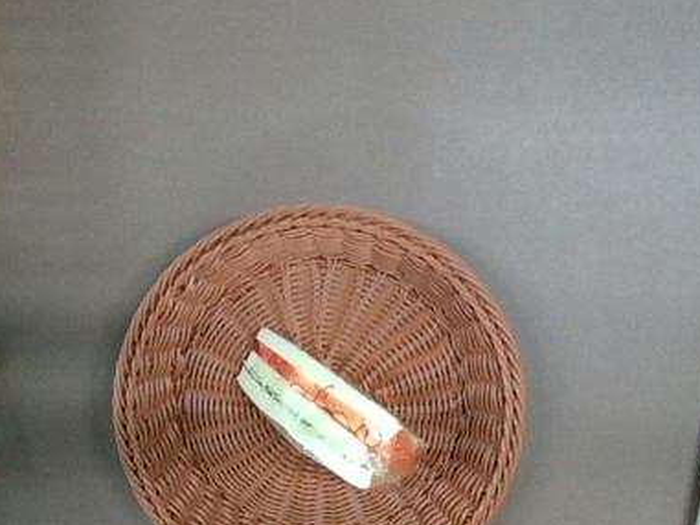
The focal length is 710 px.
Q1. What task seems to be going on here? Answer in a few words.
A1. Picking up or placing a sandwich

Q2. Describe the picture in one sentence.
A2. A packaged sandwich lies in a round, reddish-brown woven basket on a plain grey surface.

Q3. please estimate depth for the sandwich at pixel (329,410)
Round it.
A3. 47 cm from the camera.

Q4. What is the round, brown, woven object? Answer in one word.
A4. Basket

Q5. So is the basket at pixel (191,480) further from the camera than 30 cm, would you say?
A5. yes

